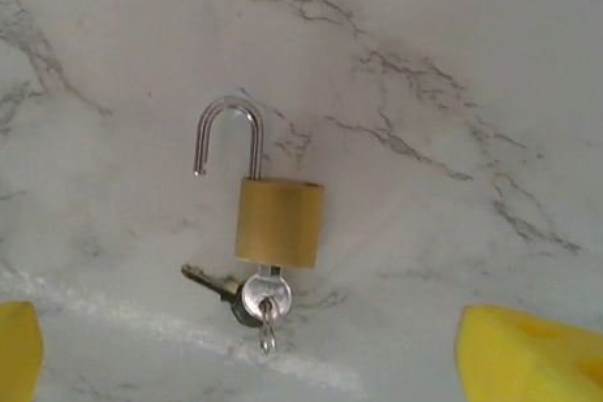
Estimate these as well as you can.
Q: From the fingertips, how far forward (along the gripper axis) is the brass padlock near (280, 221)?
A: 0.054 metres
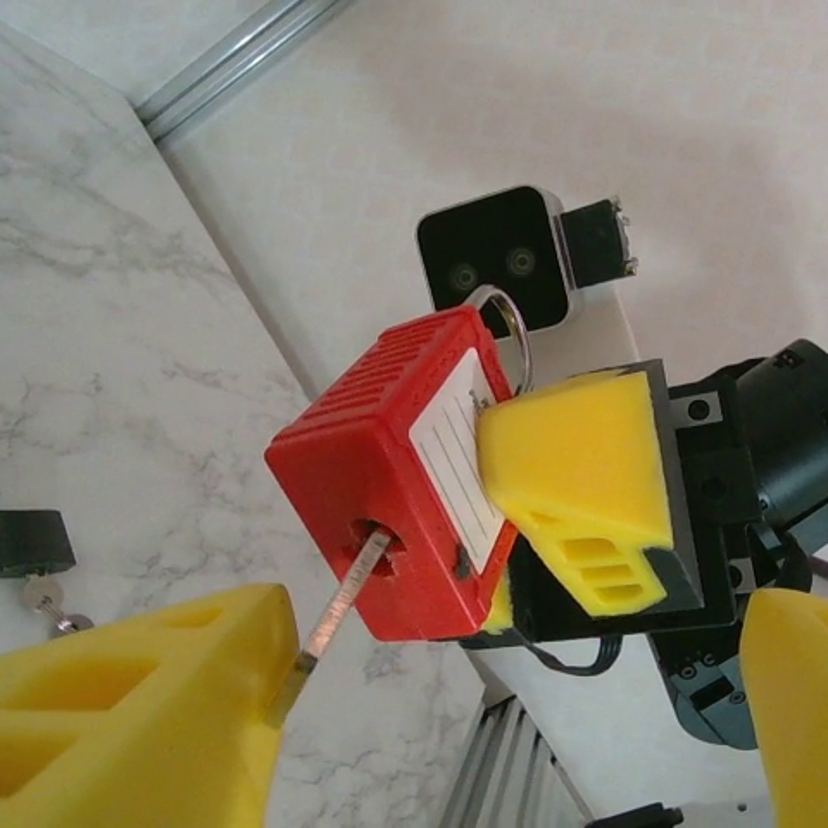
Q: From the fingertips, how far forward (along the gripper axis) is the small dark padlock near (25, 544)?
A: 0.152 metres
